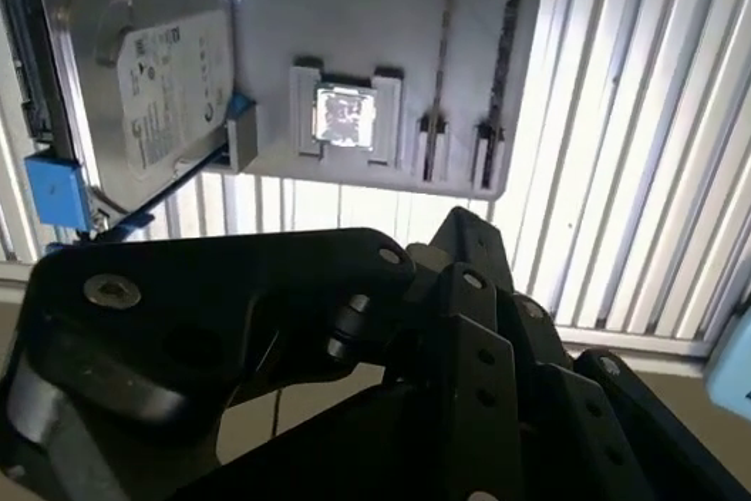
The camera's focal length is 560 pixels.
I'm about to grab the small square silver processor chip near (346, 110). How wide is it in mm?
36 mm wide.
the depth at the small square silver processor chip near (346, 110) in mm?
I'd estimate 331 mm.
